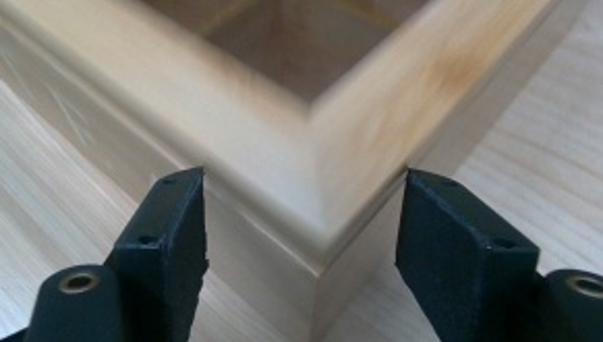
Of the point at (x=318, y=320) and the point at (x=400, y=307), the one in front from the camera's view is the point at (x=318, y=320).
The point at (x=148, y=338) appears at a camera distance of 0.07 m.
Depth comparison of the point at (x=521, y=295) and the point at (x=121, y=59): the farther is the point at (x=121, y=59).
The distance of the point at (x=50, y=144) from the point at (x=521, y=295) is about 0.21 m.
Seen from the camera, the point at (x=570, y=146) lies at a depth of 0.22 m.
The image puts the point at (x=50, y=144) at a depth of 0.21 m.
